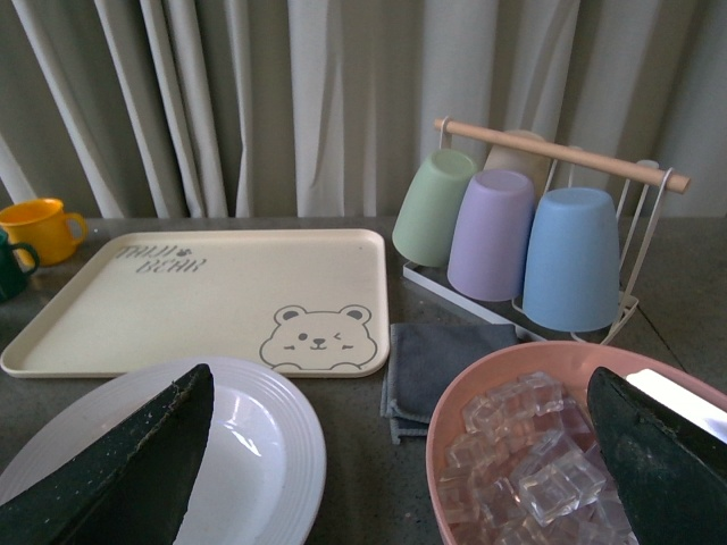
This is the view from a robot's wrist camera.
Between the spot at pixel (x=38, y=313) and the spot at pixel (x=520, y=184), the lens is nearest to the spot at pixel (x=520, y=184).
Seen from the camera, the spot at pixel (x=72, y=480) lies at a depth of 65 millimeters.
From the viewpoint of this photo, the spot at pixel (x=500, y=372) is 303 millimeters away.
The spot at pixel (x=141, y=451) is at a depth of 72 millimeters.
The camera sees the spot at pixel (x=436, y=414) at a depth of 260 millimeters.
